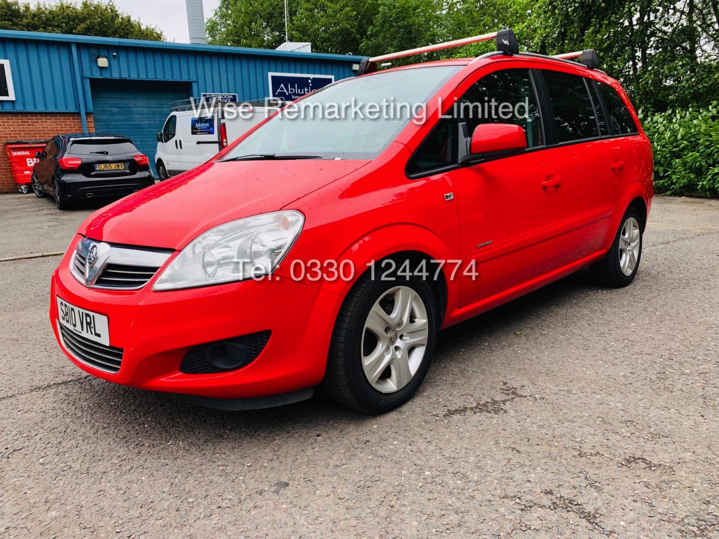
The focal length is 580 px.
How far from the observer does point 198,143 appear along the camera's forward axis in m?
13.1

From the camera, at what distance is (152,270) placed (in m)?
2.32

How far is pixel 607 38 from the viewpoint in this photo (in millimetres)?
13492

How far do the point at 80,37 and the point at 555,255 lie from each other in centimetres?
1635

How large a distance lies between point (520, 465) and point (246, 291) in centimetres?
126

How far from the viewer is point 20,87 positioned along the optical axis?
49.8 ft

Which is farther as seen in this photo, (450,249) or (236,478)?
(450,249)

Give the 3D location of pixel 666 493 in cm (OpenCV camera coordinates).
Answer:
(109, 80, 207)

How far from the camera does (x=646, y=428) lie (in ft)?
8.28

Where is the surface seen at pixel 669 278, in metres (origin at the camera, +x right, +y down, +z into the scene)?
(2.66, 0.08, 5.01)

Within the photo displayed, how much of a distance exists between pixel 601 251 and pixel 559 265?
73 cm

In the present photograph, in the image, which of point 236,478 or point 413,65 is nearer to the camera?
point 236,478

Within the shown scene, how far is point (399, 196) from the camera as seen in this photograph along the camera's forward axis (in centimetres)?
269

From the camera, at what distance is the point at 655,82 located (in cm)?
1274

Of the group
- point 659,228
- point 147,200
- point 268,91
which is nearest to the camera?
point 147,200

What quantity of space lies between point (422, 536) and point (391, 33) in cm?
3593

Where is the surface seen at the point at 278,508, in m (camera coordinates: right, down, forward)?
(-0.29, 0.85, 2.07)

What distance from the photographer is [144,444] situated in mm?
2520

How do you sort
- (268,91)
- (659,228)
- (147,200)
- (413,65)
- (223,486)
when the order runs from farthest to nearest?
(268,91), (659,228), (413,65), (147,200), (223,486)

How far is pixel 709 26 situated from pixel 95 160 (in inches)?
502

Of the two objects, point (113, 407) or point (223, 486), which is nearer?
point (223, 486)

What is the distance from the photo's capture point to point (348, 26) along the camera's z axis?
35.5 metres

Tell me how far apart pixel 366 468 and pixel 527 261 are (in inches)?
68.8
